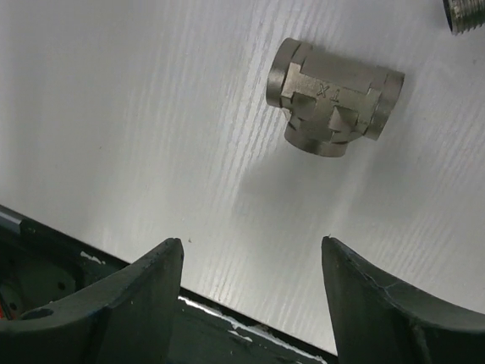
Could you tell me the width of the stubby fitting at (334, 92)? 1.8 inches
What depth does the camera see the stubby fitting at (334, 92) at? 5.1 inches
